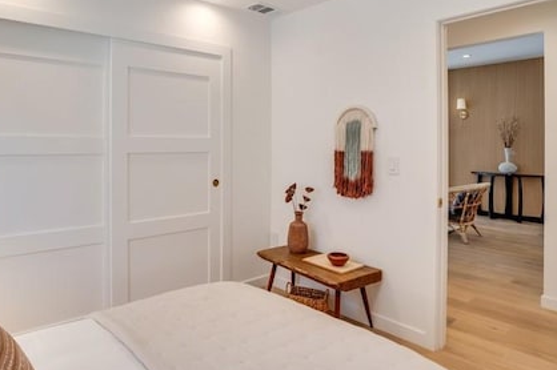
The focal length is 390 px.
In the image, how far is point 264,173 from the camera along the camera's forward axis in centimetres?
364

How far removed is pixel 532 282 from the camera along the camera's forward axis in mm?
4071

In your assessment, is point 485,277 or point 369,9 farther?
point 485,277

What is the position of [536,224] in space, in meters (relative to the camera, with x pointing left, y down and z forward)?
(-4.01, 0.58, 6.75)

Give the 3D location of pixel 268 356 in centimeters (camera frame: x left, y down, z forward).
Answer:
(4, 58, 141)

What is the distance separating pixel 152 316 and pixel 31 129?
1506mm

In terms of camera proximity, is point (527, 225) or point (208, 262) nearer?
point (208, 262)

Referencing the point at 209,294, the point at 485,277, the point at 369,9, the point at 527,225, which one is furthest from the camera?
the point at 527,225

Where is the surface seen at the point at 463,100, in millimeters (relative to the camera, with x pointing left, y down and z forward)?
(-3258, -1543, 7304)

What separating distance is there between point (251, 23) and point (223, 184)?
4.79 ft

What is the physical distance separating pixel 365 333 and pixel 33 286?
6.71ft

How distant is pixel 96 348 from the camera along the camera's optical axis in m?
1.46

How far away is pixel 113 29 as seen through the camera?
2.55 m

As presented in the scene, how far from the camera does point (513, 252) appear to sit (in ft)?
16.9

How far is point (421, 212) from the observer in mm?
2729

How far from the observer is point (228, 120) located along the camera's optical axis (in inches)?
130

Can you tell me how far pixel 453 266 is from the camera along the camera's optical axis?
4544mm

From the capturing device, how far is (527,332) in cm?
307

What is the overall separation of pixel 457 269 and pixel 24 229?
160 inches

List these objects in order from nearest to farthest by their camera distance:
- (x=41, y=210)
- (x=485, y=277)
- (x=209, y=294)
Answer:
(x=209, y=294)
(x=41, y=210)
(x=485, y=277)

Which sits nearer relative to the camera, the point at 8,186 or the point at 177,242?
the point at 8,186

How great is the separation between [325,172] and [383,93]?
2.57 ft

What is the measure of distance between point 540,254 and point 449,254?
1.01m
